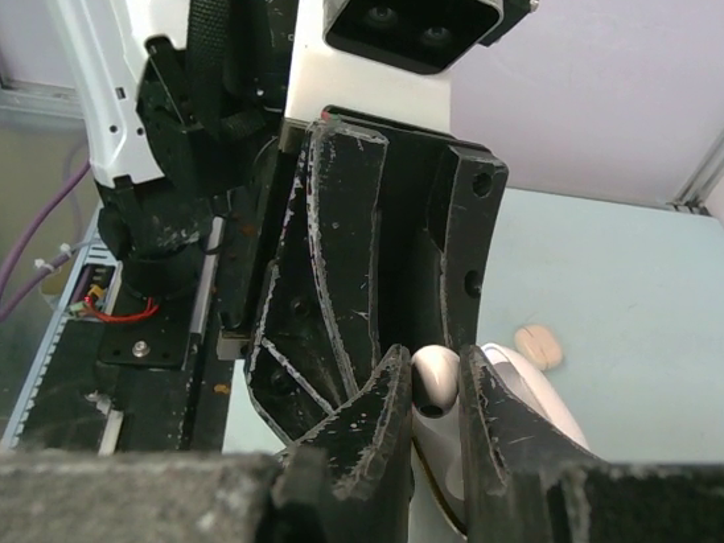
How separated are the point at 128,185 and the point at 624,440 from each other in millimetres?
514

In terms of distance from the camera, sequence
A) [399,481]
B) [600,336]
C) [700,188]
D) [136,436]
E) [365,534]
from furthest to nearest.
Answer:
[700,188]
[600,336]
[136,436]
[399,481]
[365,534]

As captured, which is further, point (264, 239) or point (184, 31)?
point (184, 31)

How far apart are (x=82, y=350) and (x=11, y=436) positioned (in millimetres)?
87

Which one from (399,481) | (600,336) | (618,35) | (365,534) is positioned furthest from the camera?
(618,35)

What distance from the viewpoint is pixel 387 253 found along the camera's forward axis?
7.69 inches

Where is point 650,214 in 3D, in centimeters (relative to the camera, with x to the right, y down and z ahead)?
(44.4, -8.8, 82.7)

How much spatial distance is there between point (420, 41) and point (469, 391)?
11.4 centimetres

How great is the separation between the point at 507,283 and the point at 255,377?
1.733 feet

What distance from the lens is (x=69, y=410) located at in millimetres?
497

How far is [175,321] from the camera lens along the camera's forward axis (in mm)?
566

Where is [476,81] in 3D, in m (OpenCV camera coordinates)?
(0.159, -0.262, 0.776)

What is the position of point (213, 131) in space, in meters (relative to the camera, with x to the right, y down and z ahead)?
(-0.067, -0.064, 0.275)

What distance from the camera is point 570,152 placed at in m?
0.86

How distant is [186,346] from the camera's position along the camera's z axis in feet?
1.81

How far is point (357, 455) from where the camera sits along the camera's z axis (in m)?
0.08

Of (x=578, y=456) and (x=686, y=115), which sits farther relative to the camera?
(x=686, y=115)

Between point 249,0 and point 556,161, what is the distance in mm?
744

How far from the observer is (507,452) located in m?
0.08

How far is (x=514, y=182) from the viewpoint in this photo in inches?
35.67

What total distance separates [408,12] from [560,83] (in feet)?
2.28

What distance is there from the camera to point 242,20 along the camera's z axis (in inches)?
9.00

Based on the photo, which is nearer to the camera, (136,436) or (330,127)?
(330,127)
